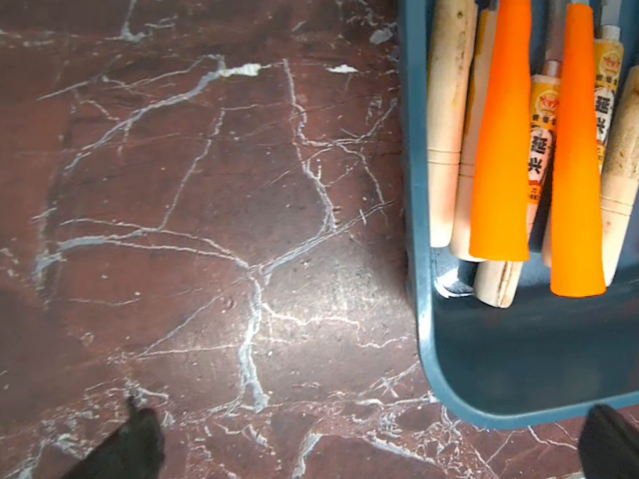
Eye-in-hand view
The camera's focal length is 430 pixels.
1. How far is it, along the gripper's heading, from the fingertips to the orange-handled sickle at (498, 193)?
Approx. 4.7 inches.
2. how much left or right till im lined up with the orange-handled sickle at (498, 193)
Right 2.4 inches.
